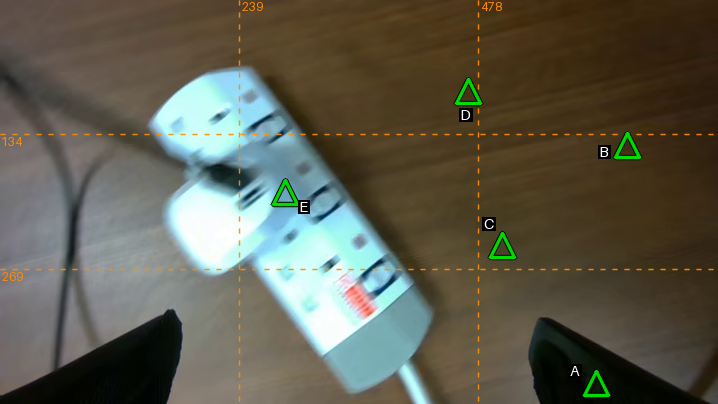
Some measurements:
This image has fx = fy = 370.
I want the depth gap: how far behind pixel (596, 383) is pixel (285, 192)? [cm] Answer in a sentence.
It's 11.1 cm farther away.

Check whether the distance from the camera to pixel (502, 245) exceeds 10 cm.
yep

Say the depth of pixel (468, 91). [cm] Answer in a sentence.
It's about 23.3 cm away.

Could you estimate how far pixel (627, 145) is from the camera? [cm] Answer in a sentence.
It's about 22.9 cm away.

